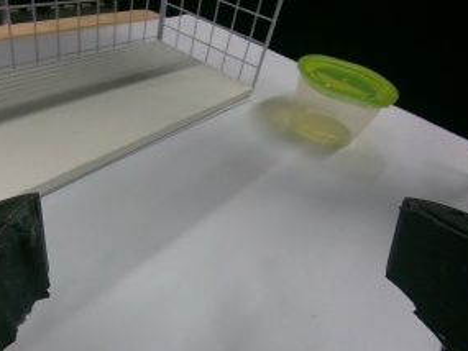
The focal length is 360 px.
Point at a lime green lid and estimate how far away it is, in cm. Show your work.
Position in the image: (339, 77)
Edge pixels: (299, 68), (398, 95)
Apparent size = sqrt((398 - 299)**2 + (95 - 68)**2) = 103 px
Real size ~ 10.2 cm
Distance = focal length * real size / apparent size = 360 * 10.2 / 103 = 35.7 cm
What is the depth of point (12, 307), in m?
0.078
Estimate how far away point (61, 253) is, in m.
0.216
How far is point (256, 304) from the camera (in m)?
0.217
